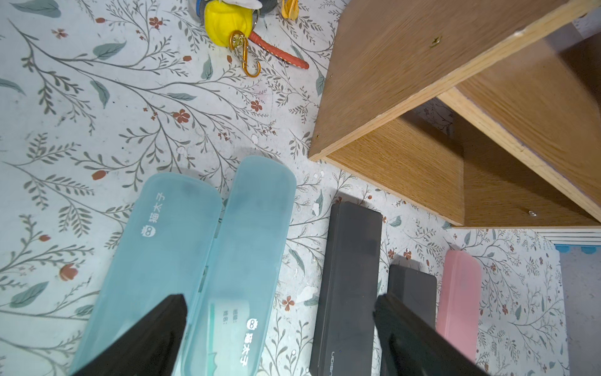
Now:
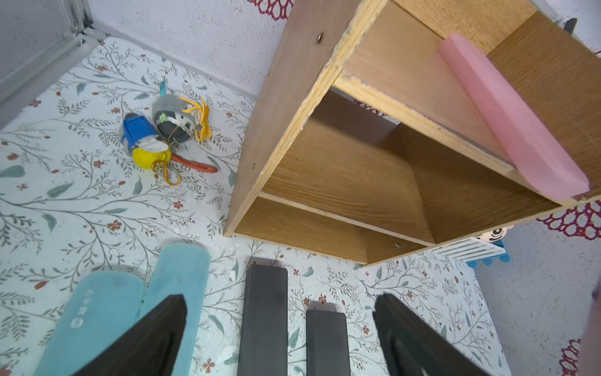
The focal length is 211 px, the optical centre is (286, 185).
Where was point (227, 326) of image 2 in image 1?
[308, 265]
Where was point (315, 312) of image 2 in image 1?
[404, 269]
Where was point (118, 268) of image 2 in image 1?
[188, 173]
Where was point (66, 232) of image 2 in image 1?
[123, 112]
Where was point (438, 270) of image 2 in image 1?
[525, 247]
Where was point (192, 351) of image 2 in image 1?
[272, 285]
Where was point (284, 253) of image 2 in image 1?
[372, 194]
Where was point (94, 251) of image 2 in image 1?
[159, 145]
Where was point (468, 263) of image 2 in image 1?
[556, 246]
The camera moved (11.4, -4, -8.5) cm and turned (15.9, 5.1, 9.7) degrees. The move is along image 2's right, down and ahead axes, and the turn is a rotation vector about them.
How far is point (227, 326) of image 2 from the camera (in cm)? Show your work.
Match in image 1: (308, 265)
Lens distortion: small, but non-square pixels can throw off triangulation
Depth by eye ≈ 31.2 cm
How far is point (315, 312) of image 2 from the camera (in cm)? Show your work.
Match in image 1: (404, 269)
Lens distortion: small, but non-square pixels can throw off triangulation
Depth by eye ≈ 36.5 cm
